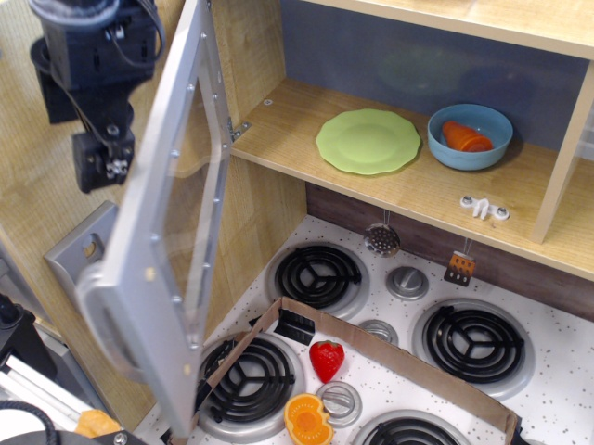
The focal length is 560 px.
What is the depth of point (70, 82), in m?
0.276
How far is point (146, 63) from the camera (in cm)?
29.0
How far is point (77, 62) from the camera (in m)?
0.268
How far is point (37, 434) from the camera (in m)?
0.270
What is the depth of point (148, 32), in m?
0.275
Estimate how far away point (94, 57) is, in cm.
27.1
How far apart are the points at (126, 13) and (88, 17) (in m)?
0.019
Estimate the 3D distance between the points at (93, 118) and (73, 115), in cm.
8.8
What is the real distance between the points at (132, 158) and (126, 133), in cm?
1.8
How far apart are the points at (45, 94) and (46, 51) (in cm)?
2.7
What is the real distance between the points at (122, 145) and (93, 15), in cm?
6.8
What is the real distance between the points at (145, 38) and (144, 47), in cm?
0.6
